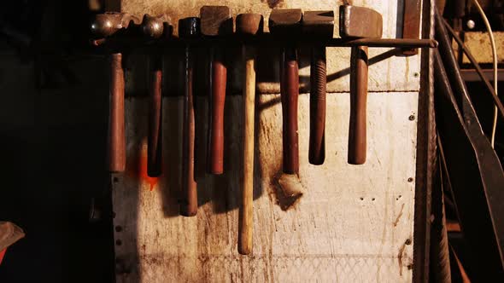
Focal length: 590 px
Give me the direct distance from the dark red handle located at (189, 147) to the metal hammer head located at (111, 23).

approximately 0.30 m

Width of the metal hammer head located at (111, 23) please.

approximately 0.04 m

longest dimension the hammer located at (249, 112)

approximately 0.50 m

What distance separates the metal hammer head located at (111, 23) from the camera?

approximately 1.20 m

Length of the metal hammer head located at (111, 23) (longest side)?

approximately 0.10 m

